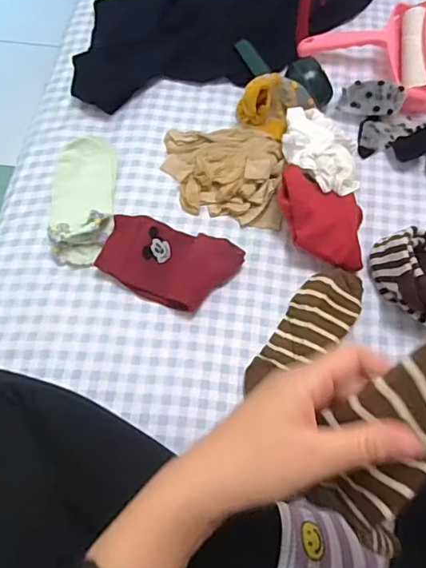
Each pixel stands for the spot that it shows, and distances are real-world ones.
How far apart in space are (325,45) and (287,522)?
0.60 m

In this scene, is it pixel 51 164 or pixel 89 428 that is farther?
pixel 51 164

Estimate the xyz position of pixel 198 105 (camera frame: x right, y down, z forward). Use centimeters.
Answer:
(-2.0, -24.4, 70.2)

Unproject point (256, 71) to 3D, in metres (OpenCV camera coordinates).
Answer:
(0.060, -0.293, 0.702)

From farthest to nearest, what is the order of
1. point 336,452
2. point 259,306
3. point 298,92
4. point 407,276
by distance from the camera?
1. point 298,92
2. point 259,306
3. point 407,276
4. point 336,452

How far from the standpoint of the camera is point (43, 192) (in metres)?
0.64

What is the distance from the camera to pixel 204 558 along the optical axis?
500 mm

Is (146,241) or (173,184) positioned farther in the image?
(173,184)

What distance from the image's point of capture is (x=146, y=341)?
1.868ft

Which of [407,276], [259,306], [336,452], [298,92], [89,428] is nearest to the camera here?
[336,452]

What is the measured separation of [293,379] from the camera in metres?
0.29

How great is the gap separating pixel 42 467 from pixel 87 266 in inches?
9.57

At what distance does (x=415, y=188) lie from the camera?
2.140ft

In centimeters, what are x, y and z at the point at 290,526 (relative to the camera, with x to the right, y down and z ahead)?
(6.8, 21.1, 47.4)

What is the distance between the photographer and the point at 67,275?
599 mm

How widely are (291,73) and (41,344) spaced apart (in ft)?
1.46

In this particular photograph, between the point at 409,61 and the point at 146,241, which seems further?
the point at 409,61

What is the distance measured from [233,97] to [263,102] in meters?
0.09

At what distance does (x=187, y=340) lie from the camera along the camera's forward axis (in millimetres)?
566

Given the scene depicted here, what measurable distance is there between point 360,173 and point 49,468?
18.95 inches

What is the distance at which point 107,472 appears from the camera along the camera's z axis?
44.0 cm

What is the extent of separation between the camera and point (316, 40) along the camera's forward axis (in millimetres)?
710

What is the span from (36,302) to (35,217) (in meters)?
0.11
